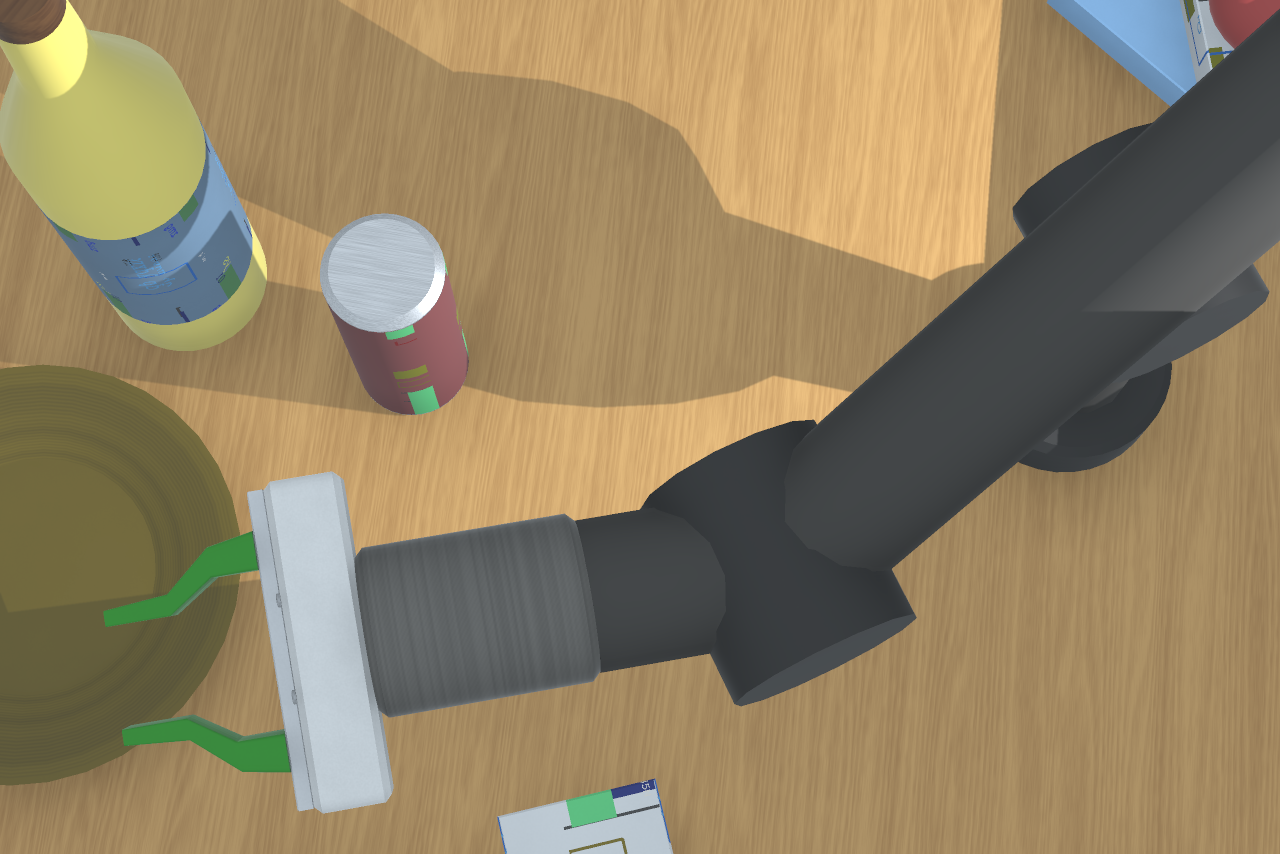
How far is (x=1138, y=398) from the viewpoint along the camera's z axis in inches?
38.05

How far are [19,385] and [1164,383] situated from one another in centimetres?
53.7

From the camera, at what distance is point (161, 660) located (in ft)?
3.140

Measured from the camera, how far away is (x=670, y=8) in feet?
3.474

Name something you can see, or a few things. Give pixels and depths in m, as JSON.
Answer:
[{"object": "can", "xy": [396, 312], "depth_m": 0.873}]

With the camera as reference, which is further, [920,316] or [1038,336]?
[920,316]

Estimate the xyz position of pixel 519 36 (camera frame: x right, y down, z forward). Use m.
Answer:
(-0.061, -0.197, 1.055)

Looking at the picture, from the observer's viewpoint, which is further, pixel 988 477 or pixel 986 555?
pixel 986 555

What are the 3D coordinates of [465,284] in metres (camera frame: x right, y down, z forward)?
(-0.085, -0.069, 1.019)

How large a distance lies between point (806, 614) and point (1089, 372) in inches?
4.94

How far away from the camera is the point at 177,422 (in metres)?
0.981

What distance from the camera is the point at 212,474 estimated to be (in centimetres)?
97.5

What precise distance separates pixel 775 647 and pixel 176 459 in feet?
1.239

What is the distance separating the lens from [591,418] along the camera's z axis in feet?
3.282

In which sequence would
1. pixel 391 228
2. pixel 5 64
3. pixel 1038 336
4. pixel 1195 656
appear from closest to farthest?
pixel 1038 336, pixel 391 228, pixel 1195 656, pixel 5 64

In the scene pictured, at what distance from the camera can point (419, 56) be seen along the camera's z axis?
105.2cm

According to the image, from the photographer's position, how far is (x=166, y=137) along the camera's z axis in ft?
2.720

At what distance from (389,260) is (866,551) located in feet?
0.879
